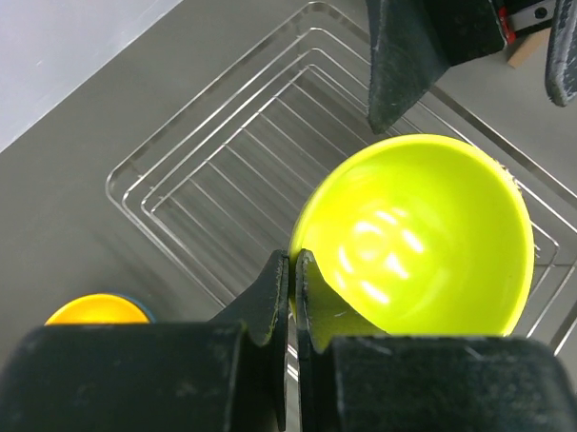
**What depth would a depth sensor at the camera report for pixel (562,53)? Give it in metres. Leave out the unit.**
0.124

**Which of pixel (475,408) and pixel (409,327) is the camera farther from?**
pixel (409,327)

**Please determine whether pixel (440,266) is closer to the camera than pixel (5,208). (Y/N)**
Y.

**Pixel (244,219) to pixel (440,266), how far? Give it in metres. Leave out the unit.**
0.285

